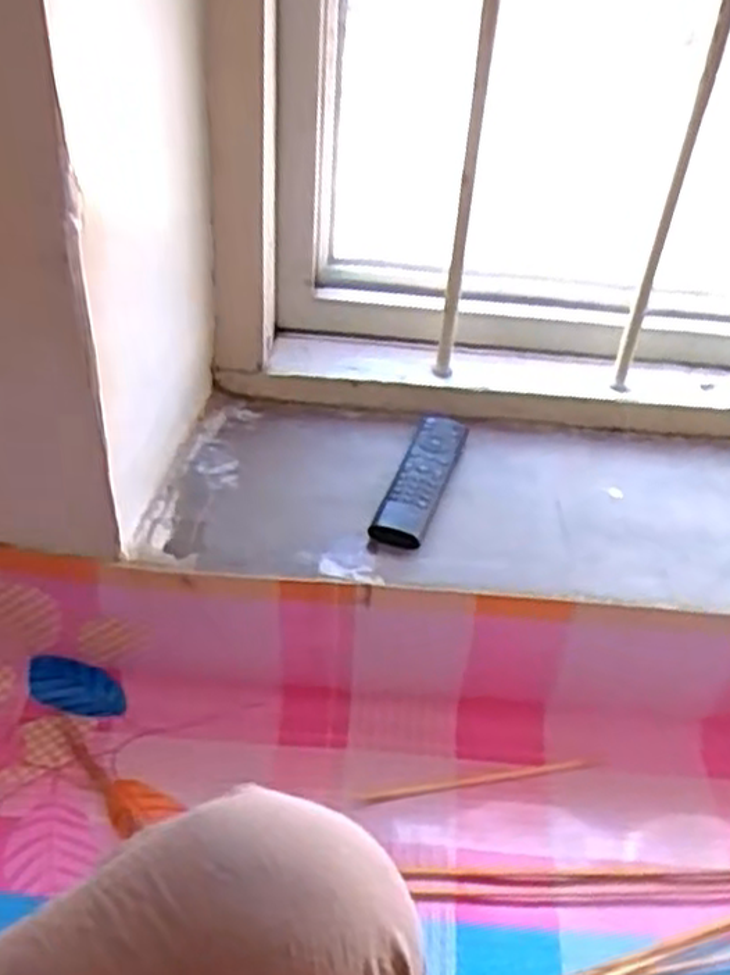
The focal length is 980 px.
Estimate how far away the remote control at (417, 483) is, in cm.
85.7
